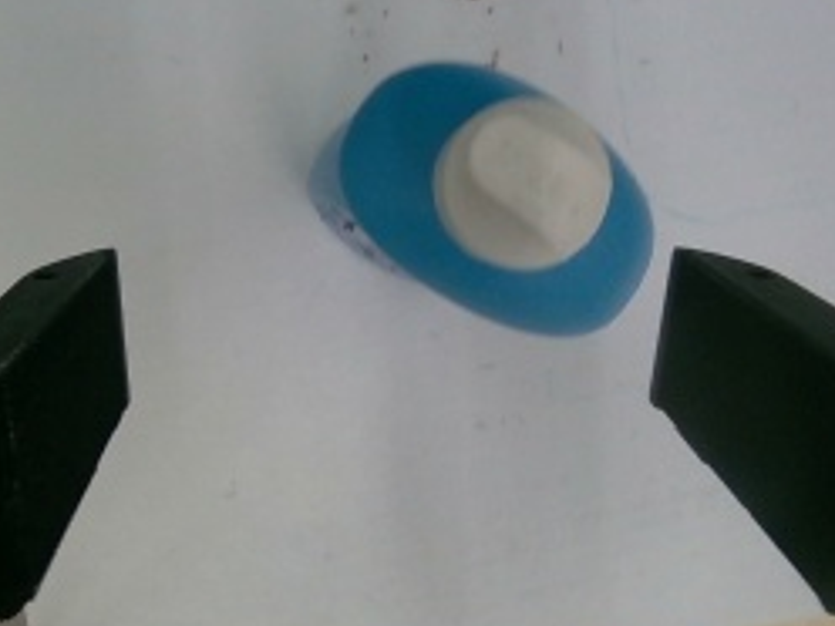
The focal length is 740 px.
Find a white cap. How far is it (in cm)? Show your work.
Position in the image: (523, 163)
Edge pixels: (462, 246), (583, 125)
Size in the image = √((583 - 462)² + (246 - 125)²) = 171 px
True size ≈ 3.3 cm
Depth = focal length × true size / size in the image = 740 × 3.3 / 171 = 14.3 cm
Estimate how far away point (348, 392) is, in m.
0.329
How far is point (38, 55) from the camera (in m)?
0.316
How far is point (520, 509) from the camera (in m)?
0.335
